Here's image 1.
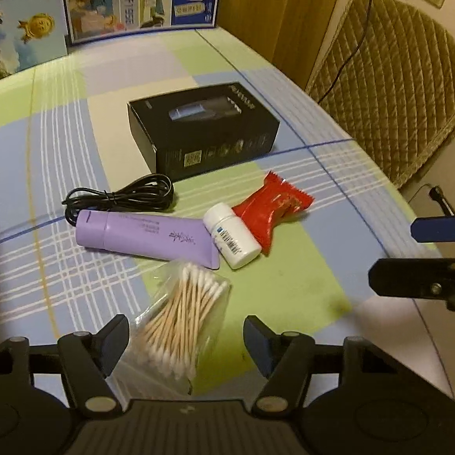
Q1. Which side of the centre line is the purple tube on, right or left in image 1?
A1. left

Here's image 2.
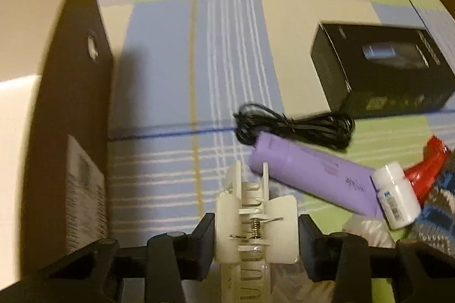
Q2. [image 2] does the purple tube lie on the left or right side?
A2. right

